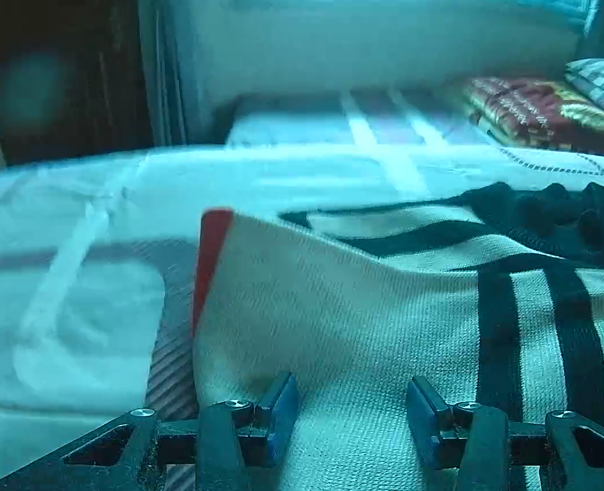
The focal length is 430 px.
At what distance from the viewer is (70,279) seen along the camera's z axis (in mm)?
229

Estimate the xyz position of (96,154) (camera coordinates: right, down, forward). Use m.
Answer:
(-0.951, -0.429, 1.798)

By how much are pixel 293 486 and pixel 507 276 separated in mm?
133

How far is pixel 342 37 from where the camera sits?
163.1cm

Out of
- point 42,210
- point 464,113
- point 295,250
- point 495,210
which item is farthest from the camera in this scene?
point 464,113

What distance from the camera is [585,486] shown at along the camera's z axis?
0.179 ft

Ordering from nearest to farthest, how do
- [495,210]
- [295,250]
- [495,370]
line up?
[495,370]
[295,250]
[495,210]

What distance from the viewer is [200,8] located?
1498 millimetres

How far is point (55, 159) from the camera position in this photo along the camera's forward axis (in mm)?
1790

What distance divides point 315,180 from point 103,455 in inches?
9.65

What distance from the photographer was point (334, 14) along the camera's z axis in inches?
62.20

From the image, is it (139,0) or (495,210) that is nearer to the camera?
(495,210)

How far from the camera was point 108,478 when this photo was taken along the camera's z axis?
0.07 metres

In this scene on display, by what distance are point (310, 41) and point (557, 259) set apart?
1664mm

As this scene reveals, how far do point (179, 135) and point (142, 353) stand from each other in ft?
5.23

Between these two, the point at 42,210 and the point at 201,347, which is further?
the point at 42,210

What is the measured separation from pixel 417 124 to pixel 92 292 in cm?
132.1

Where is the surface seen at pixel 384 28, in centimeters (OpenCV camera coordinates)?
(31.8, -91.5, 161.8)

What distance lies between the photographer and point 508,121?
3.746ft

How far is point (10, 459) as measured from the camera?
134 mm

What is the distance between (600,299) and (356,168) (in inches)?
8.00

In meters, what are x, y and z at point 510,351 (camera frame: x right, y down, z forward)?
(0.082, 0.041, 0.152)

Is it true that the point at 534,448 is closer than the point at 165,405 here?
Yes
